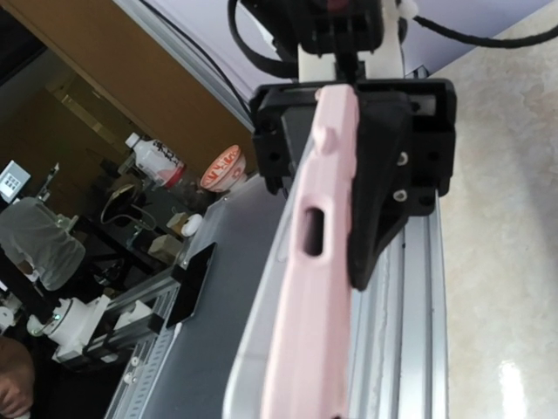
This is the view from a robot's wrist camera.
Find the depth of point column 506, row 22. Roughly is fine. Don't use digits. Fifty-nine centimetres.
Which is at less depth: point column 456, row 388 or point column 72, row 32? Point column 456, row 388.
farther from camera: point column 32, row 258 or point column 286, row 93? Point column 32, row 258.
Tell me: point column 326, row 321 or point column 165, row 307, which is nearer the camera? Point column 326, row 321.
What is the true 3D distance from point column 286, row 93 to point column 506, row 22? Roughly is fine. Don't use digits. Fifty-five centimetres.
